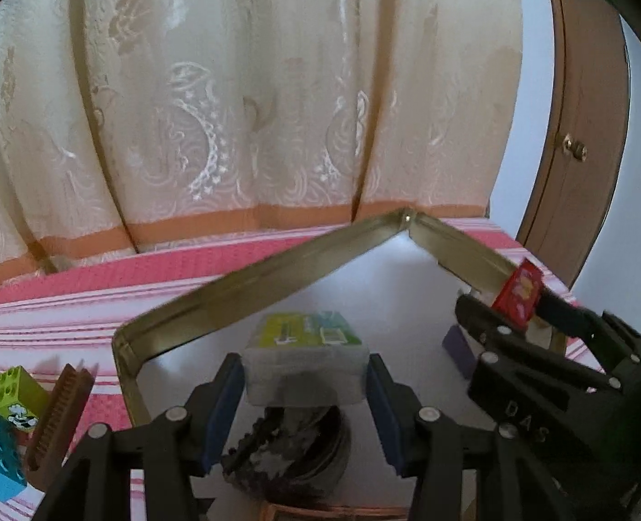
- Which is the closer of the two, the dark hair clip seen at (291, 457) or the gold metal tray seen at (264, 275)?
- Pretty sure it's the dark hair clip.
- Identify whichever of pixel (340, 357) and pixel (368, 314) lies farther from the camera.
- Farther: pixel (368, 314)
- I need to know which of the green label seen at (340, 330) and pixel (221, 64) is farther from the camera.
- It would be pixel (221, 64).
